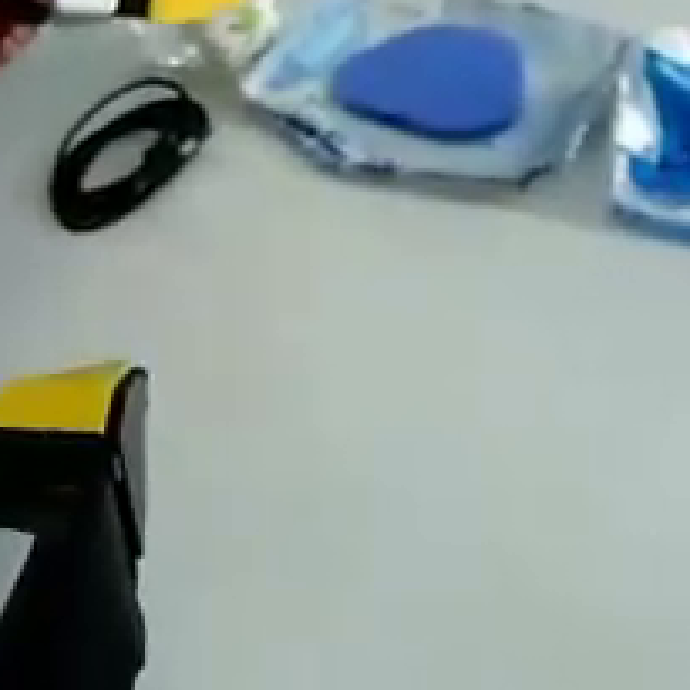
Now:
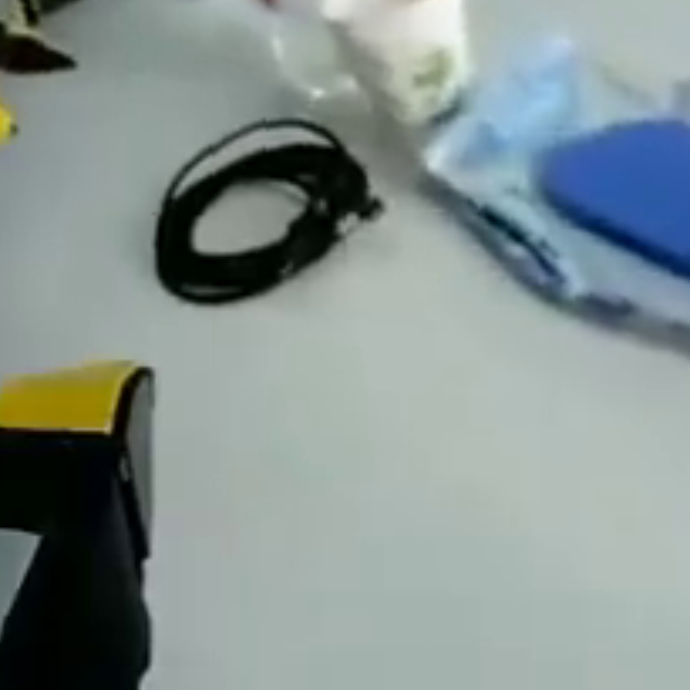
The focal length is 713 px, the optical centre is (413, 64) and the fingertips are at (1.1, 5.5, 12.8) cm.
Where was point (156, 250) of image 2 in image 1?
[51, 196]
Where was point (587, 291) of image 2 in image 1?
[361, 161]
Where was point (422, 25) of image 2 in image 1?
out of view
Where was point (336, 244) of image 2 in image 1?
[183, 164]
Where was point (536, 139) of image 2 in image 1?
[331, 59]
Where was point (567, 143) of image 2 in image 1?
[354, 57]
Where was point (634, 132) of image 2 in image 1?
[406, 40]
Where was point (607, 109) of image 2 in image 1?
[387, 26]
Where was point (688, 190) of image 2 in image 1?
[445, 75]
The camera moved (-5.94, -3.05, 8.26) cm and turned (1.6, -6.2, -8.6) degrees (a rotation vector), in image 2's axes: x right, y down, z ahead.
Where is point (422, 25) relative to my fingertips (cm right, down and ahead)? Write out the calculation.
Match in image 1: out of view, so can't triangulate
Depth ≈ 32.3 cm
Right of the camera = (x − centre x) × depth ÷ focal length = (422 − 413) × 32.3 ÷ 713 = 0.4 cm
Down from the camera = (y − centre y) × depth ÷ focal length = (25 − 64) × 32.3 ÷ 713 = -1.8 cm
From the fingertips = (right, down, depth) − fingertips = (0.4, -1.8, 32.3) − (1.1, 5.5, 12.8) = (-0.7, -7.3, 19.5) cm
Would closing now pinch that exact spot? no
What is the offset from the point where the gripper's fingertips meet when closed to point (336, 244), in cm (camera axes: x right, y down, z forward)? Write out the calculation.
Match in image 1: (183, 164)
Lens distortion: small
With the camera's turn undone = (183, 164) rotated by (-1.6, 6.2, 8.6) degrees = (251, 152)
Disparity in y = 152 − 244 = -92 px
Pixels from centre = 152 − 64 = 88 px
Depth = (focal length × move down − pixels from centre × move ahead) ÷ disparity = (713 × (-3.05) − 88 × 8.26) ÷ (-92) = (-2174.65 − 726.88) ÷ (-92) = -2901.53 ÷ (-92) = 31.5 cm
Right of the camera ≈ -3.5 cm
Down from the camera ≈ 8.2 cm
From the fingertips = (right, down, depth) − fingertips = (-3.5, 8.2, 31.5) − (1.1, 5.5, 12.8) = (-4.6, 2.7, 18.7) cm
Would closing now pinch that exact spot? no
